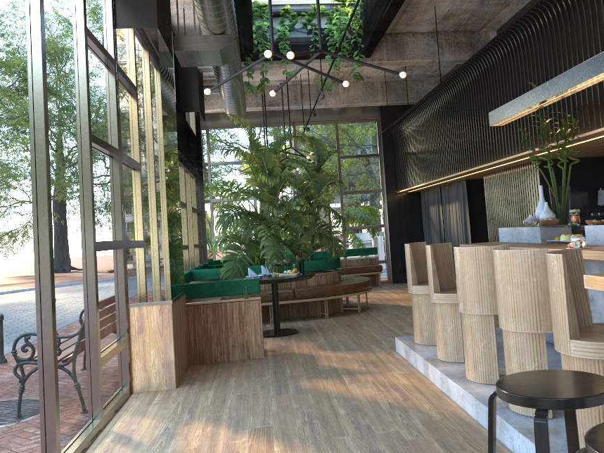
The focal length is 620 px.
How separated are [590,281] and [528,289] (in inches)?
42.5

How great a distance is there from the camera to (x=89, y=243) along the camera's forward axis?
185 inches

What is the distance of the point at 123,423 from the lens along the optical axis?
4787 millimetres

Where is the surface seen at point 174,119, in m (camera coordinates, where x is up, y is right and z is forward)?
(1.12, -1.34, 6.59)

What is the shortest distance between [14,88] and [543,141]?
5.30m

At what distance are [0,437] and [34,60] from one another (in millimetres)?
2060

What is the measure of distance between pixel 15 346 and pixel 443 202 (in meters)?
9.84

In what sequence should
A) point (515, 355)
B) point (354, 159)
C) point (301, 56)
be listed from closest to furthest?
point (515, 355)
point (301, 56)
point (354, 159)

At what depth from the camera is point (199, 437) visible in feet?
14.1

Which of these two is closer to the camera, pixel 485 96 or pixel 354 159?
pixel 485 96

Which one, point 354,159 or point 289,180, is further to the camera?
point 354,159

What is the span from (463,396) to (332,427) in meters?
0.93

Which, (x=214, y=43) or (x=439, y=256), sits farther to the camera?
(x=214, y=43)

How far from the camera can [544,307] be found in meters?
3.51

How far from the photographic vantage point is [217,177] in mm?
13990

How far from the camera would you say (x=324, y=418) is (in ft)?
14.6

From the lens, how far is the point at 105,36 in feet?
18.5

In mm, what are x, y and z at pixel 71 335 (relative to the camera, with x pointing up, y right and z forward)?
(-706, -1503, 4271)

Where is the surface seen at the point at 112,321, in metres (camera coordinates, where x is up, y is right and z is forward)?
(-0.79, -1.57, 5.39)

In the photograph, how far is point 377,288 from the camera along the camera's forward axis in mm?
13309

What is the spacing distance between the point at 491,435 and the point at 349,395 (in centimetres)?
270

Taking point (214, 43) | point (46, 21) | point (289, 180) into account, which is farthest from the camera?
point (289, 180)

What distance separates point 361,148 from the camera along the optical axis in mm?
14212
